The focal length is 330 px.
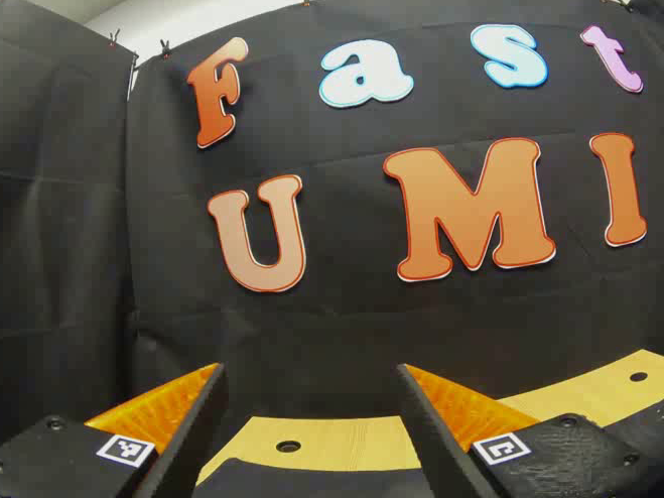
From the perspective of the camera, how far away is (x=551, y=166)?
0.57m

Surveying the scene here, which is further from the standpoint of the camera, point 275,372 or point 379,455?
point 275,372

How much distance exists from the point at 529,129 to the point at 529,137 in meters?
0.02

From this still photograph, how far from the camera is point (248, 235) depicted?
816 millimetres

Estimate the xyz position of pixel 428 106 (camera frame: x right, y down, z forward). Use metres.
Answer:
(0.228, -0.365, 0.649)

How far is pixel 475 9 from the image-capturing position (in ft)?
1.88

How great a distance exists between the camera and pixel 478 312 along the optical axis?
63.7cm

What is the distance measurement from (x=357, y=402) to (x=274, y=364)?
0.803 ft

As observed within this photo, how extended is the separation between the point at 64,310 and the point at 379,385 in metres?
0.92

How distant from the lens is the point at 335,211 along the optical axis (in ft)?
2.42

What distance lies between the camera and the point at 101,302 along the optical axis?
33.25 inches

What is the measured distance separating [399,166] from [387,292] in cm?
31.5

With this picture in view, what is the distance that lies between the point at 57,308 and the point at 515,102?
1.36m

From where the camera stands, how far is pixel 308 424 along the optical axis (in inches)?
29.74

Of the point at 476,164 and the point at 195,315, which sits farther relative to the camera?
the point at 195,315

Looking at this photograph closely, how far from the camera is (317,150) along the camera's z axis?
75.0 centimetres

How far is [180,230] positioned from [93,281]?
14.65 inches

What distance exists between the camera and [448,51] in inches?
24.33

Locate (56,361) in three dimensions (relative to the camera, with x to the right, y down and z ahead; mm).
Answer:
(-779, 393, 621)

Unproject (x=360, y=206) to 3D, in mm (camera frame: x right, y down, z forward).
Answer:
(64, -108, 715)
